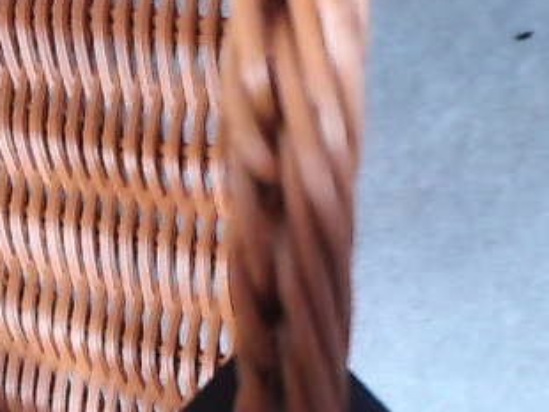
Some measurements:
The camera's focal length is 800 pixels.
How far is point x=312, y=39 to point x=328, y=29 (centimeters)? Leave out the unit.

0.2

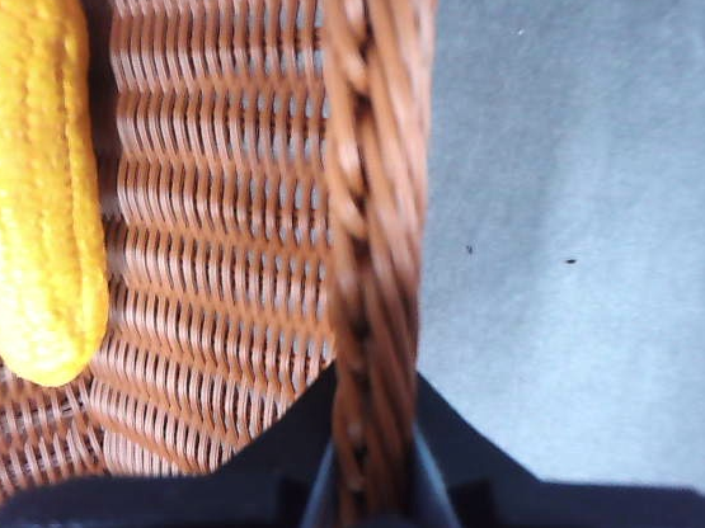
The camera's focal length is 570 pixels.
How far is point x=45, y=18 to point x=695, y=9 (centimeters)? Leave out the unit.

30.0

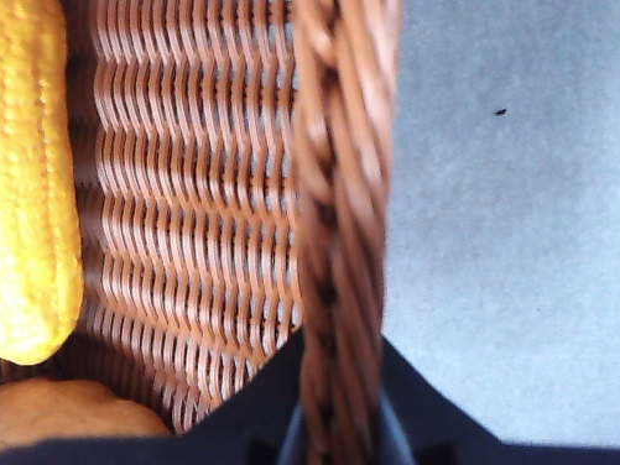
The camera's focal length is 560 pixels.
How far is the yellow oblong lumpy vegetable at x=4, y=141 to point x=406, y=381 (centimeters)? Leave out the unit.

16.2

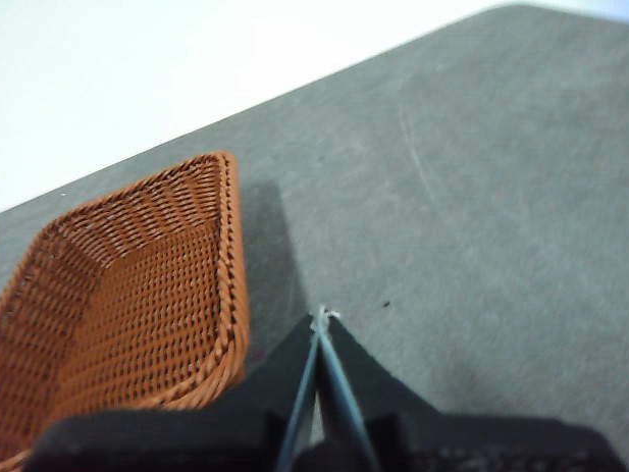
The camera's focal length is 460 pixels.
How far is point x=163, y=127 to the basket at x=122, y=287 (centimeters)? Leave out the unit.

39.7

